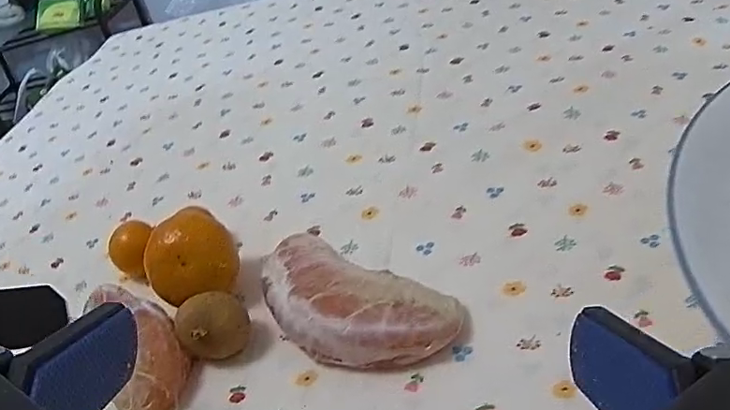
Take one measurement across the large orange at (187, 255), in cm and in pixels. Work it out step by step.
True size: about 3.9 cm
Opposite edges: (144, 267), (234, 242)
Apparent size = sqrt((234 - 144)^2 + (267 - 242)^2) = 93 px
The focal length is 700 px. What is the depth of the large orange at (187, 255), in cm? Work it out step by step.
Depth = focal length * true size / apparent size = 700 * 3.9 / 93 = 29.4 cm
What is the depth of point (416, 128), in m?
0.358
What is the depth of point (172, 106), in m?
0.465
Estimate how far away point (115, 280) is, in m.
0.317
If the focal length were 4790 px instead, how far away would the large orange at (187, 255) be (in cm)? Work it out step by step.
Depth = focal length * true size / apparent size = 4790 * 3.9 / 93 = 200.9 cm
